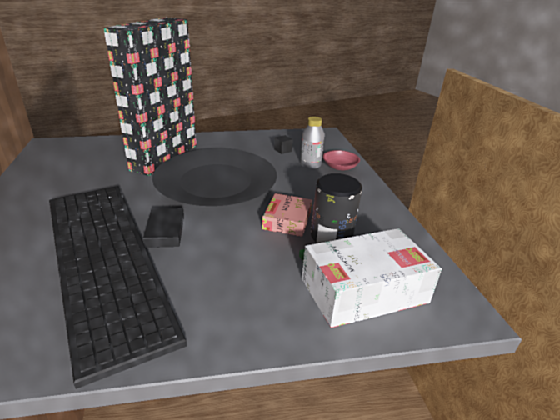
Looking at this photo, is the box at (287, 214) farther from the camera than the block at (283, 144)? No
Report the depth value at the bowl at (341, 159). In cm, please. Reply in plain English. Looking through the camera, the bowl at (341, 159) is about 96.3 centimetres away.
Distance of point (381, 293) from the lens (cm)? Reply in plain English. Looking through the camera, point (381, 293) is about 52.6 centimetres away.
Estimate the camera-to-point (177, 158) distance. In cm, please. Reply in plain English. Point (177, 158) is at a depth of 90.0 centimetres.
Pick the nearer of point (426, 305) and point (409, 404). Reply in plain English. Point (426, 305) and point (409, 404) differ in depth, and the closer of them is point (426, 305).
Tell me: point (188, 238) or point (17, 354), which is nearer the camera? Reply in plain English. Comparing point (188, 238) with point (17, 354), the nearer to the camera is point (17, 354).
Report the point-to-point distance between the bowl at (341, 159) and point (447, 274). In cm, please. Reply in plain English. The bowl at (341, 159) and point (447, 274) sit about 41.6 centimetres from each other.
